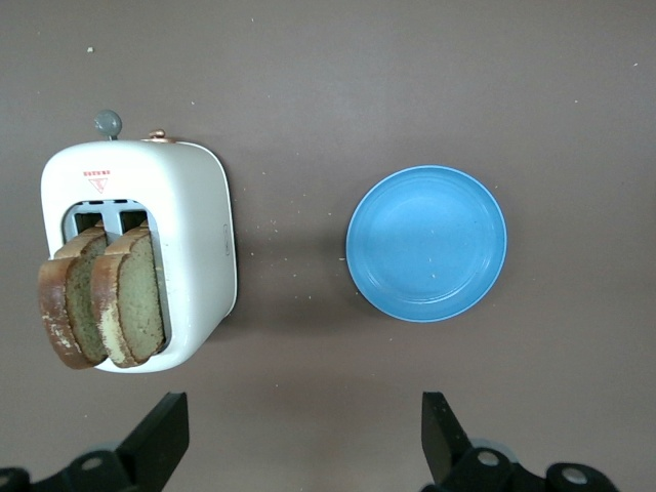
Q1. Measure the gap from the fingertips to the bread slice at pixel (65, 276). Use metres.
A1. 0.236 m

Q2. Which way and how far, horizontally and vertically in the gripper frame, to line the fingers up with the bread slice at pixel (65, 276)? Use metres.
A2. 0.191 m to the left, then 0.031 m up

